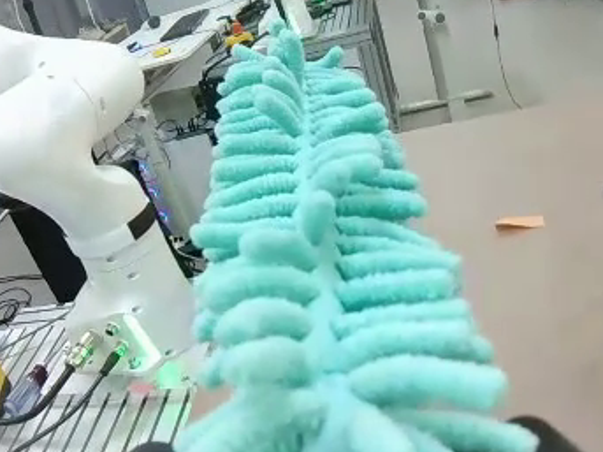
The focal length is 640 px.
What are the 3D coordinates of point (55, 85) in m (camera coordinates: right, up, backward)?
(-0.273, 0.153, -0.653)

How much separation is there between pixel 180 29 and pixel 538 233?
229.0 centimetres

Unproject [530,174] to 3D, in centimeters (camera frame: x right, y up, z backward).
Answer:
(26.2, 5.6, -69.1)

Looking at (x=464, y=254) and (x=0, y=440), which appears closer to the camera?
(x=464, y=254)

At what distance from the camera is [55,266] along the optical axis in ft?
7.55

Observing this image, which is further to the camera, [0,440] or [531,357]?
[0,440]

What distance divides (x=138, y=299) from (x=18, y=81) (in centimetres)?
30.4

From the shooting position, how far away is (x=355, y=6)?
232.8cm

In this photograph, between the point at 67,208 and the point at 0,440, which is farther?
the point at 0,440

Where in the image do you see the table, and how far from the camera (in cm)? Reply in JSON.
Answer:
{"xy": [568, 352], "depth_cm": 45.4}

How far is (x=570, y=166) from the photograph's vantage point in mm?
679

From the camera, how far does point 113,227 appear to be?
72.5cm

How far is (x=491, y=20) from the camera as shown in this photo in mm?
4175

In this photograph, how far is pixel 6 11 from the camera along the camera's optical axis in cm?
371.5

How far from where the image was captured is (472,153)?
76.8 cm

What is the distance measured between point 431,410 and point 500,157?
696mm

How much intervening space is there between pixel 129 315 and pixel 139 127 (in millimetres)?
1631

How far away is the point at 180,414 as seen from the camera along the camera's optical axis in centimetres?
72.2
